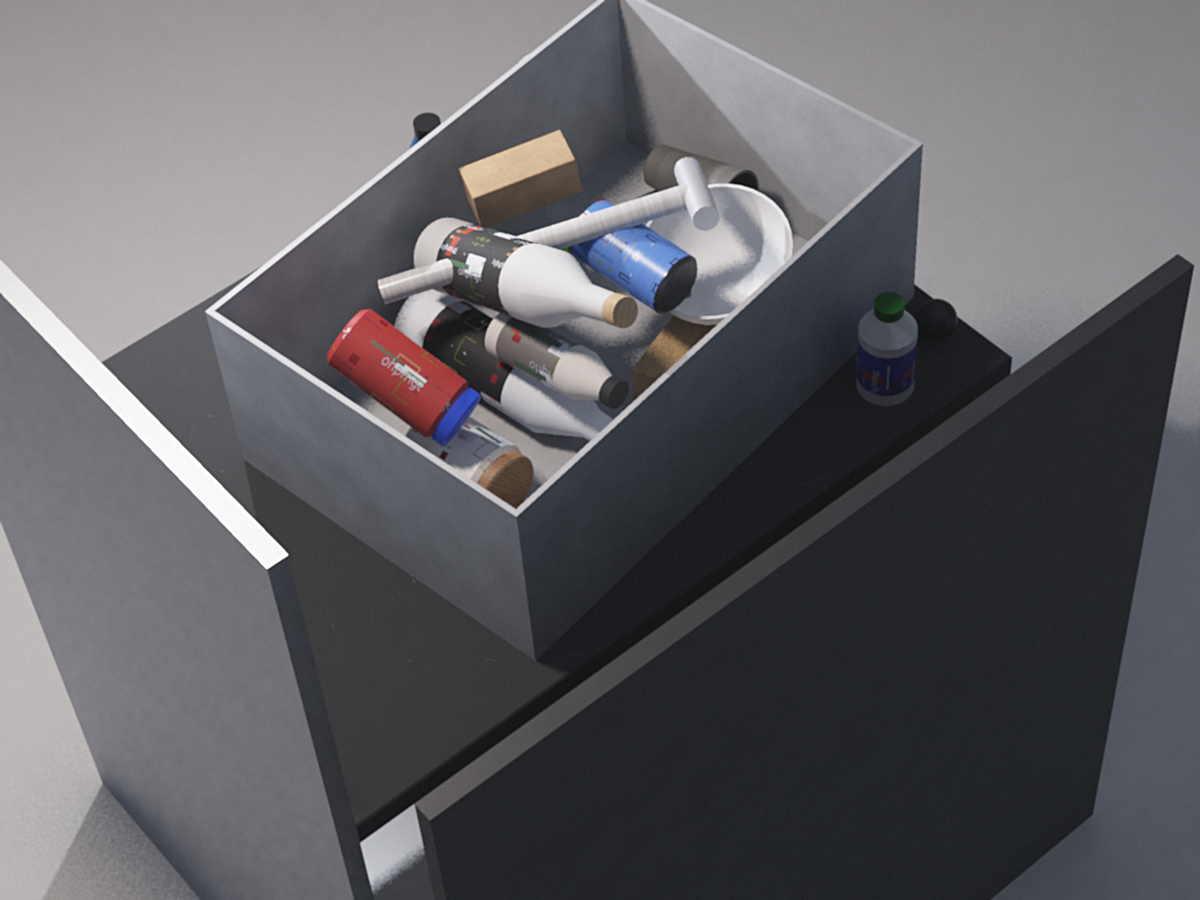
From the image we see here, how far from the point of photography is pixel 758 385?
7.918 ft

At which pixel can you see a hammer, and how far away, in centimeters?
[585, 228], 243.1 centimeters

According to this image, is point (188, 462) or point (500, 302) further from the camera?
point (500, 302)

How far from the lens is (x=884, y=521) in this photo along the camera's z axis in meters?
2.126

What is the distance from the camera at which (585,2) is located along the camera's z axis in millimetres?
3980

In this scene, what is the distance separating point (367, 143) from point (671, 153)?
1248 millimetres

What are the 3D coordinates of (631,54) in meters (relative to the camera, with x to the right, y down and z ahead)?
(0.034, -0.428, 2.665)

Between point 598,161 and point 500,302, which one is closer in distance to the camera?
point 500,302

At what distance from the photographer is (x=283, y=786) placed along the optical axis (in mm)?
2256

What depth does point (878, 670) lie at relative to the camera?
2.301 meters

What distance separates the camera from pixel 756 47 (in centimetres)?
388.7

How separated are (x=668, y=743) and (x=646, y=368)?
1.646 ft

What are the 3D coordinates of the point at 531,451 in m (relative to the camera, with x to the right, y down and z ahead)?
(-0.069, 0.002, 2.491)

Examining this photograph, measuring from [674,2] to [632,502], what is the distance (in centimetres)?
181.8

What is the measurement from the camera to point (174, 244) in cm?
367.6

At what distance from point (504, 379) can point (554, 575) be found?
10.86 inches

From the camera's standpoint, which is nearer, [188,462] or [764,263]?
[188,462]

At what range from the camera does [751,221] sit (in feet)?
8.311

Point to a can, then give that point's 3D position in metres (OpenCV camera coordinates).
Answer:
[639, 263], at (0.039, -0.183, 2.421)
